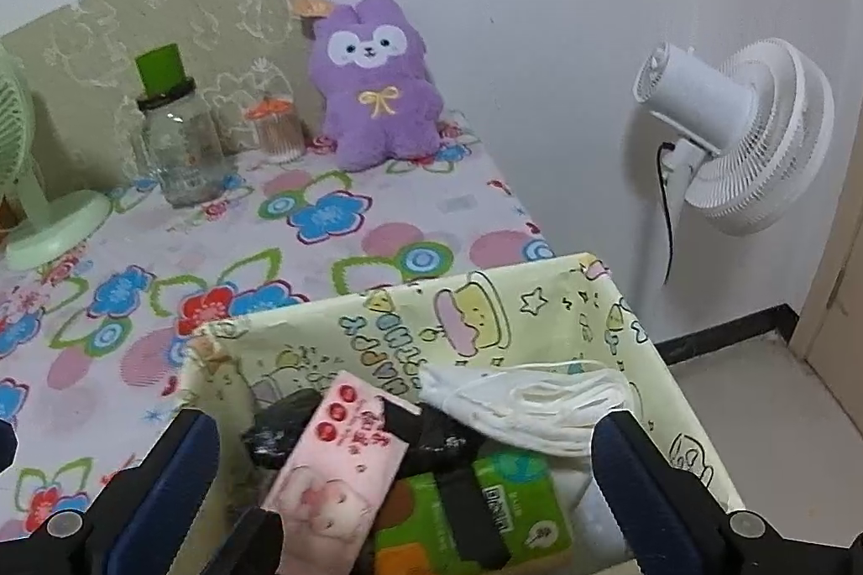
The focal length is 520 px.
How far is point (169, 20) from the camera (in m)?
0.564
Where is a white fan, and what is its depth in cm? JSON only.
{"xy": [755, 119], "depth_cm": 52.4}
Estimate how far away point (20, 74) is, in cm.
40.7
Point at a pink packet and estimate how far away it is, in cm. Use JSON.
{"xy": [335, 479], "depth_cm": 18.7}
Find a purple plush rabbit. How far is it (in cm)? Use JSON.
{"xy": [368, 63], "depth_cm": 53.9}
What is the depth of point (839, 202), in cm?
84.6
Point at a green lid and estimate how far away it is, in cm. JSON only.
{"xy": [158, 66], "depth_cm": 48.2}
